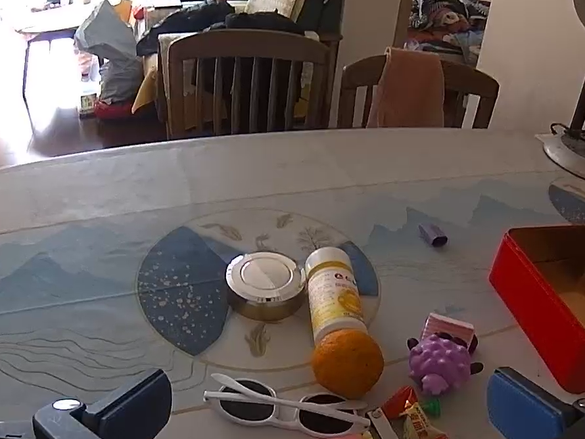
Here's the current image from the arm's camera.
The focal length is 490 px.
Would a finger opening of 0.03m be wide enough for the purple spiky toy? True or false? False
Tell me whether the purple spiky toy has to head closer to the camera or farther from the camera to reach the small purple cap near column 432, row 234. Farther
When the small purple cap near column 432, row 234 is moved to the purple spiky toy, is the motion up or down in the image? Down
